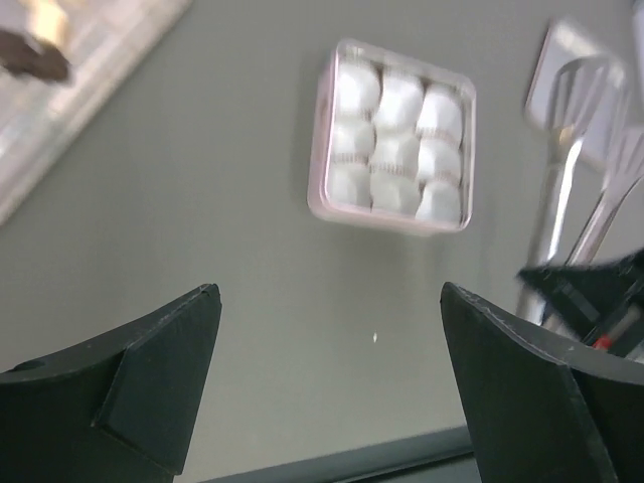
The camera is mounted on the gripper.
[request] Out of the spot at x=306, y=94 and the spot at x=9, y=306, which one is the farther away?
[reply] the spot at x=306, y=94
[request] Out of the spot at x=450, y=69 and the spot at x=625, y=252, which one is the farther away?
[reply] the spot at x=625, y=252
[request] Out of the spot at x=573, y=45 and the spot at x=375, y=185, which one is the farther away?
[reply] the spot at x=573, y=45
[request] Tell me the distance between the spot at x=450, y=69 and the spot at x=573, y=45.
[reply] around 26.5 cm
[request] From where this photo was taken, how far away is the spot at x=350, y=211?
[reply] around 40.9 cm
